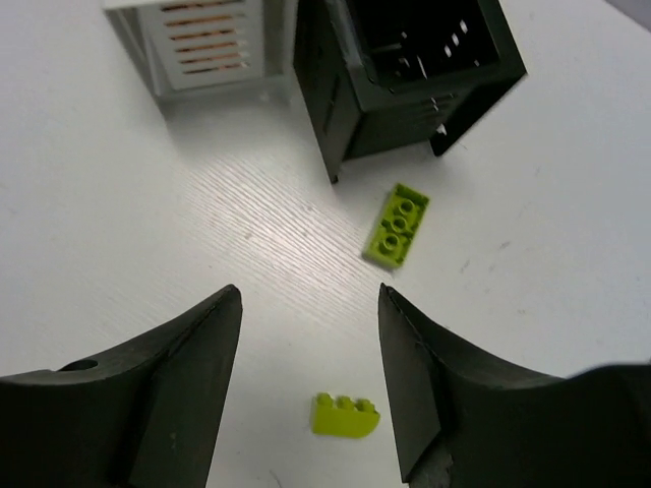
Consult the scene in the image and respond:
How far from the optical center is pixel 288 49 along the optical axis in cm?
28.5

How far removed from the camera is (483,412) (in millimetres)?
52

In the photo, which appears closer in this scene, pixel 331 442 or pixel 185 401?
pixel 185 401

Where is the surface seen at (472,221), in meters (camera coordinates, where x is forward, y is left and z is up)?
(0.355, -0.131, 0.026)

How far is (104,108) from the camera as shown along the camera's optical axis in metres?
0.332

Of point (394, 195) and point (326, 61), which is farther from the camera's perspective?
point (394, 195)

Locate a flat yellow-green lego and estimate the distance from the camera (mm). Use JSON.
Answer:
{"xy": [397, 225], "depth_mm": 333}

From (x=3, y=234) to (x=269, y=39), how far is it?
25.3cm

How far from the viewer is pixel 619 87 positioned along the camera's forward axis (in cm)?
39.6

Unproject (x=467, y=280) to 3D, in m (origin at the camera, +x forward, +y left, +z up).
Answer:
(0.345, -0.123, -0.026)

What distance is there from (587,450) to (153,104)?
14.76 inches

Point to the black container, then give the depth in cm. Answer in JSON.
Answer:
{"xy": [346, 113], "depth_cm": 24.4}

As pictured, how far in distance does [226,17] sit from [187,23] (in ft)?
0.078

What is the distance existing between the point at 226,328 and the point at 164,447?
50mm

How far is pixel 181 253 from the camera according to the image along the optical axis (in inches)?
12.64

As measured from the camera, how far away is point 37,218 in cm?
31.2

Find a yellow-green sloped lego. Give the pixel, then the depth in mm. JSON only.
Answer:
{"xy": [345, 415], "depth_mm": 285}

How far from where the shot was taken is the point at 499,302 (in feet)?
1.134

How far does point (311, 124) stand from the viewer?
1.148ft

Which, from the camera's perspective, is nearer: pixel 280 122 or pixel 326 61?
pixel 326 61
